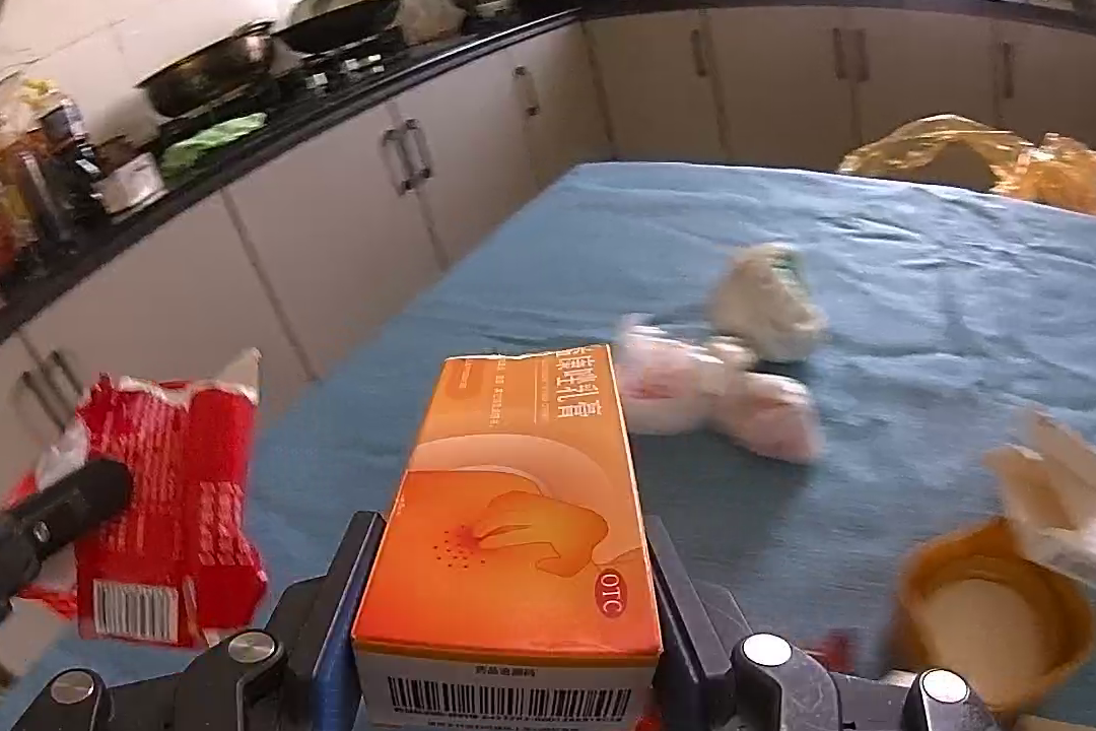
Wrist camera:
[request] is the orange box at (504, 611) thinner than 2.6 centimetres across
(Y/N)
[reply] N.
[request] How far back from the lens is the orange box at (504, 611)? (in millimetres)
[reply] Somewhere near 86 millimetres.
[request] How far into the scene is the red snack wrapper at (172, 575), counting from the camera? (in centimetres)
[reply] Somewhere near 14.9 centimetres.
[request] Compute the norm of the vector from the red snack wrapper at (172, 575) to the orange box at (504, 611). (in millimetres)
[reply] They're about 115 millimetres apart.
